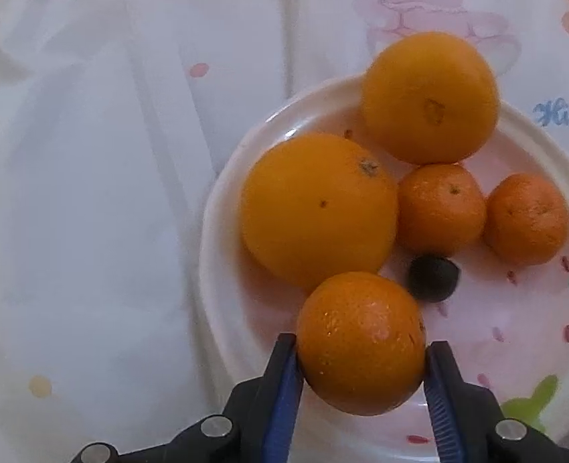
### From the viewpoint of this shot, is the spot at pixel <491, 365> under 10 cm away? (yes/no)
no

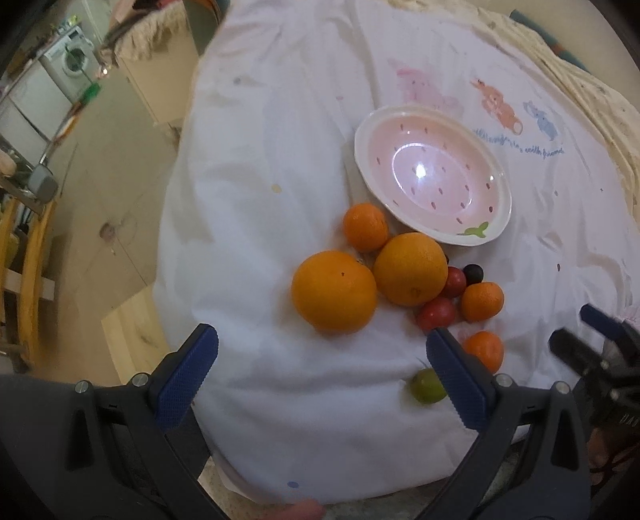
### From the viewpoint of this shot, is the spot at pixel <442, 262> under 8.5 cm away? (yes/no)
no

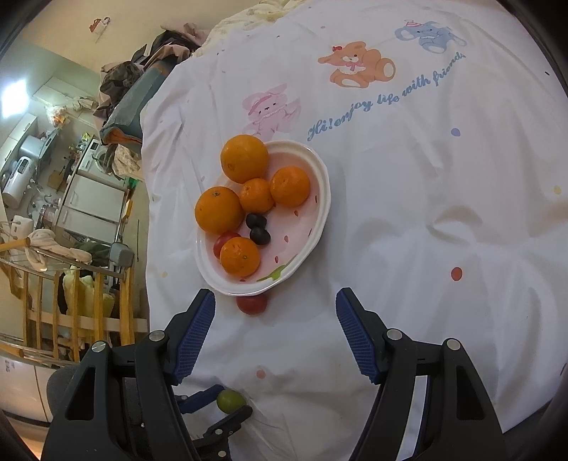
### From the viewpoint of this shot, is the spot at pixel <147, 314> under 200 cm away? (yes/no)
yes

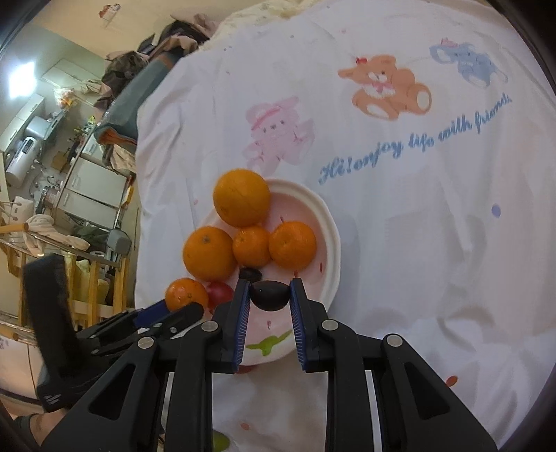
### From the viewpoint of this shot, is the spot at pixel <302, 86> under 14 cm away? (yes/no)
no

